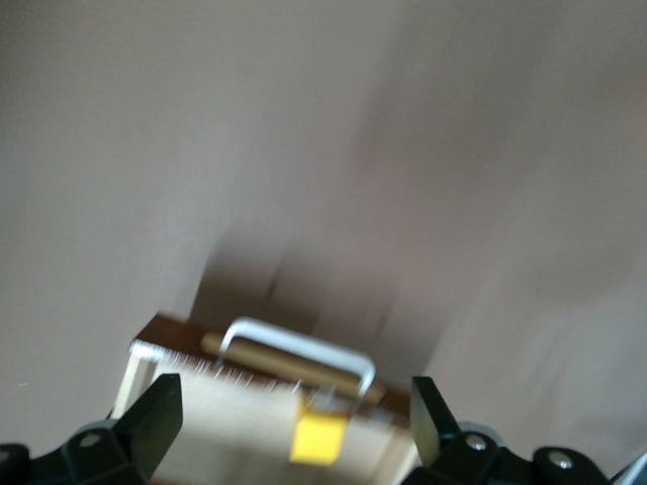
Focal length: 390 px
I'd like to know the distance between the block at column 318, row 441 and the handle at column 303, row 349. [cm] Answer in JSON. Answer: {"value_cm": 10.3}
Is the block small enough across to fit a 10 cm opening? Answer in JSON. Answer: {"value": true}
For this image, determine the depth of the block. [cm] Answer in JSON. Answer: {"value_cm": 42.8}
